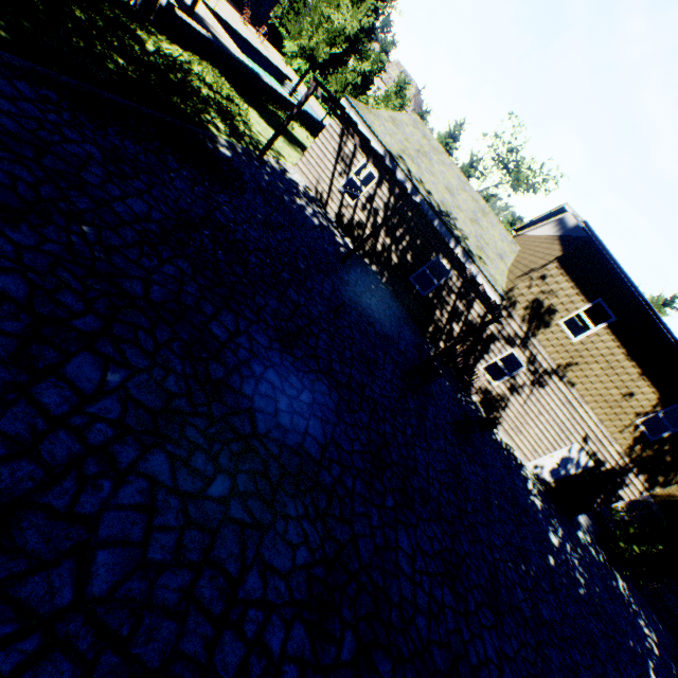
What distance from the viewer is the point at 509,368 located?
85.3ft

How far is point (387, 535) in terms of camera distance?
18.9 ft

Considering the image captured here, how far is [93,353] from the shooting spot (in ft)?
12.8

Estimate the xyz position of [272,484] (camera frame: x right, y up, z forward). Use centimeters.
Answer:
(-91, -200, 466)

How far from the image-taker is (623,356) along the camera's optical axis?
12969mm

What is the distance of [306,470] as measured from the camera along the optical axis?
207 inches

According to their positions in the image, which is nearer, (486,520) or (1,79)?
(1,79)

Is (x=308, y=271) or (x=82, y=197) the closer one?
(x=82, y=197)

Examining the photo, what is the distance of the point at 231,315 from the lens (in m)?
6.09

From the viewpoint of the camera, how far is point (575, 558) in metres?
12.7

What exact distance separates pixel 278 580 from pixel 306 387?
3.17 m

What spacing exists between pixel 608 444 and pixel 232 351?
1597 cm

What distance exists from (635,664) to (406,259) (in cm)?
1587

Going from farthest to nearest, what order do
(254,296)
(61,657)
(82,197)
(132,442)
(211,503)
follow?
(254,296) > (82,197) > (211,503) > (132,442) > (61,657)

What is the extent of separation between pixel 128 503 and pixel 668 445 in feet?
59.8

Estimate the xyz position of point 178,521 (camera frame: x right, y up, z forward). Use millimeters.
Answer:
(-1673, -1905, 3533)

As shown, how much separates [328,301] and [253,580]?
6.96 metres

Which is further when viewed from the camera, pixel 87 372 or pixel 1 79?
pixel 1 79

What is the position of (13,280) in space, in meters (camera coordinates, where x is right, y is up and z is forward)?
(-3.55, 0.64, 3.70)

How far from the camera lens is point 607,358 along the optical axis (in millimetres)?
13164

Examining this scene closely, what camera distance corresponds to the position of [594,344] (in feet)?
43.2

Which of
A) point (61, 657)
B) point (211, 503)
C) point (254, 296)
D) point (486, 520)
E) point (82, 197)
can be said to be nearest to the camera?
point (61, 657)

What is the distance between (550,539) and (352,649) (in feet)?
36.2
